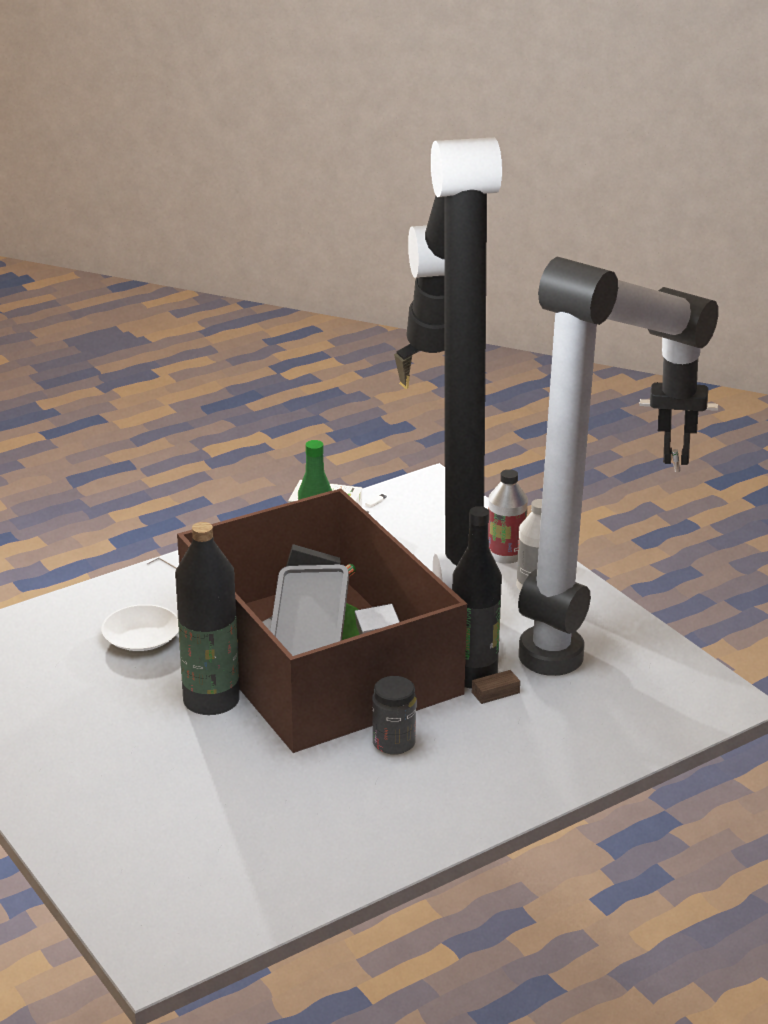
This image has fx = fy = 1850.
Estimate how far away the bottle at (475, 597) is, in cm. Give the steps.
True size ≈ 6.2 cm
Edge pixels: (460, 597), (500, 597)
Apparent size = 500 - 460 = 40 px
Depth = focal length * true size / apparent size = 1850 * 6.2 / 40 = 286.8 cm
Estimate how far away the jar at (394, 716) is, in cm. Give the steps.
True size ≈ 11.7 cm
Edge pixels: (394, 676), (394, 754)
Apparent size = 754 - 676 = 78 px
Depth = focal length * true size / apparent size = 1850 * 11.7 / 78 = 277.5 cm
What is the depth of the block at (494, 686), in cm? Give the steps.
True size ≈ 7.7 cm
Edge pixels: (472, 693), (519, 680)
Apparent size = sqrt((519 - 472)^2 + (693 - 680)^2) = 49 px
Depth = focal length * true size / apparent size = 1850 * 7.7 / 49 = 290.7 cm
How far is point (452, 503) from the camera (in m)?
2.913
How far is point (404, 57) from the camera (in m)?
5.561
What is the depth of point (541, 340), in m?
5.842
